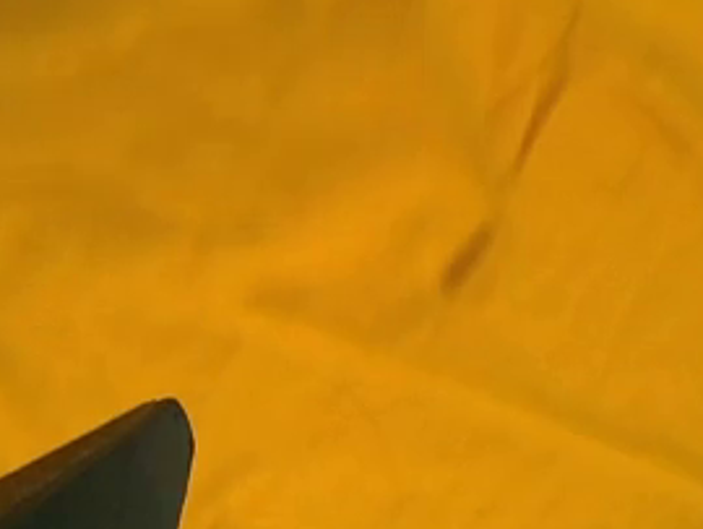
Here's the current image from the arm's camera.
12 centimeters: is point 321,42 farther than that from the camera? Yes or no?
yes

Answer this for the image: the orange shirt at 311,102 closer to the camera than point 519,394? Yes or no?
yes

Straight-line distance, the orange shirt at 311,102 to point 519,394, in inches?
approx 5.2 inches

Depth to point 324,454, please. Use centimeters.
Around 30.2 centimeters.

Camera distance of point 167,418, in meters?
Close to 0.145 meters.

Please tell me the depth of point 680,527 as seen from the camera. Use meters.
Somewhere near 0.405 meters.

